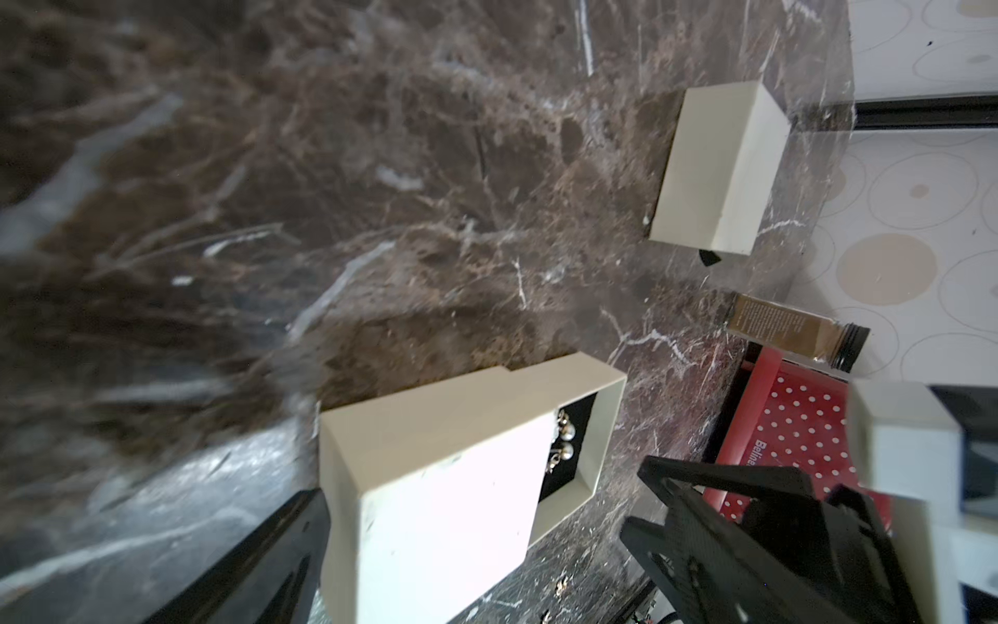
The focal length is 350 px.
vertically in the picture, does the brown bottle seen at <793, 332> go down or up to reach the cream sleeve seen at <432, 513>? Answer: down
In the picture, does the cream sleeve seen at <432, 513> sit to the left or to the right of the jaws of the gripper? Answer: left
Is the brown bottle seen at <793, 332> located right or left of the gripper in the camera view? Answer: right
